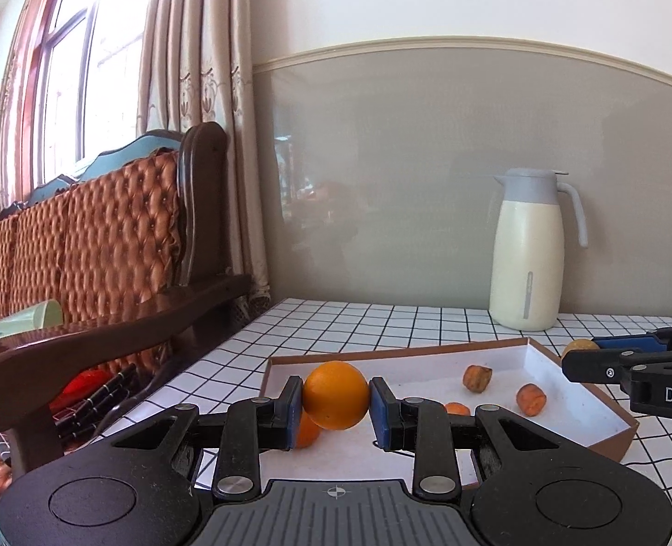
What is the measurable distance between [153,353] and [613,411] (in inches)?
28.85

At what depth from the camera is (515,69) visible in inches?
21.62

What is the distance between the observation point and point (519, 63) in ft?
1.780

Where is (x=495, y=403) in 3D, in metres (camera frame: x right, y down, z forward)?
(0.177, 0.141, 0.333)

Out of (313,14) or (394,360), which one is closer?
(394,360)

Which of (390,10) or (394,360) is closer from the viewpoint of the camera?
(394,360)

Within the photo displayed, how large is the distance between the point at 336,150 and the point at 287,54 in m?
0.287

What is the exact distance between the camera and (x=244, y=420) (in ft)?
0.284

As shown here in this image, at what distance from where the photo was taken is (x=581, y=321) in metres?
0.541

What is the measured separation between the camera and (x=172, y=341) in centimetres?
61.5

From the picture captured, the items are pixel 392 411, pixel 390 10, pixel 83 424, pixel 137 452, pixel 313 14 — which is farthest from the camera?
pixel 313 14

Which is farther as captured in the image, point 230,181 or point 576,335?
point 230,181

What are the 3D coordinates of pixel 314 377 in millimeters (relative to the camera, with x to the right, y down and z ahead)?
(-9, 43, 140)

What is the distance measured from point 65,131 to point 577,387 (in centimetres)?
209.0

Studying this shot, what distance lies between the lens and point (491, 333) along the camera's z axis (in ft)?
1.737

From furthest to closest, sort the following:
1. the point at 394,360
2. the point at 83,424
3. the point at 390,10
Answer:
the point at 390,10 → the point at 83,424 → the point at 394,360

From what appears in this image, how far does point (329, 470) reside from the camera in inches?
10.18

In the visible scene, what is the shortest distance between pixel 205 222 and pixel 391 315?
410mm

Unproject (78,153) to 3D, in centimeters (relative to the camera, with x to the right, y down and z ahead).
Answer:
(-108.3, -53.5, 110.4)

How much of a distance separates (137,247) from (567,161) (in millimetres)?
898

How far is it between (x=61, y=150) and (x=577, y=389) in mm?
2131

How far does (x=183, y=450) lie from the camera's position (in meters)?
0.072

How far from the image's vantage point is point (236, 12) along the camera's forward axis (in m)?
0.630
